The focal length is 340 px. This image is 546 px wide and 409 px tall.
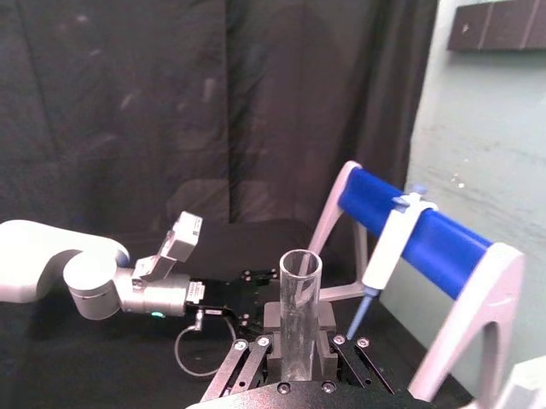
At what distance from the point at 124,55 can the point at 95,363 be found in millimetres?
566

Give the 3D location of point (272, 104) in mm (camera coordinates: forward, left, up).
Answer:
(815, -1, 245)

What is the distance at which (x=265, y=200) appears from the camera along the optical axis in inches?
36.90

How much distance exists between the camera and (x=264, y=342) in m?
0.136

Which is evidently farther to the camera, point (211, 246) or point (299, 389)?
point (211, 246)

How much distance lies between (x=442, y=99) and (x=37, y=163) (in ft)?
3.078

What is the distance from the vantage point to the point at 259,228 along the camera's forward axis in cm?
88.9

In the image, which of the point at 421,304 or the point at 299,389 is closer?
the point at 299,389

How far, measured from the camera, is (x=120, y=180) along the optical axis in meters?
0.776

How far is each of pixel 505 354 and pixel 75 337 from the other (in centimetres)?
58.5

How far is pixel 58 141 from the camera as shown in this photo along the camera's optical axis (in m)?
0.706

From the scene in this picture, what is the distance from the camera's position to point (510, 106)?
667 mm

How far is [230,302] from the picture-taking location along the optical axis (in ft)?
1.496

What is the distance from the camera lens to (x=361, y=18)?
2.539 ft

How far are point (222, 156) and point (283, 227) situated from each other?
251mm

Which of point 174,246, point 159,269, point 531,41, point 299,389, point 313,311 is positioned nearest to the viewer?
point 299,389

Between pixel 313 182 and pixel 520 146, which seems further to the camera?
pixel 313 182

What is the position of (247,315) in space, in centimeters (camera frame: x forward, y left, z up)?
(44.5, 3.2, -14.7)

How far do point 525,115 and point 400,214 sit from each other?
0.462 m

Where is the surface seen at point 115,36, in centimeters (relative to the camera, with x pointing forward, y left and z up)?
(65.5, 30.8, 33.3)

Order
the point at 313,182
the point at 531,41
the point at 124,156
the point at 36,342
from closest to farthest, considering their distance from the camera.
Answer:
the point at 36,342 → the point at 531,41 → the point at 124,156 → the point at 313,182

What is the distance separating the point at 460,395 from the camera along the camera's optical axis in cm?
47.6

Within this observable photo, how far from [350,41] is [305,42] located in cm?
11.0
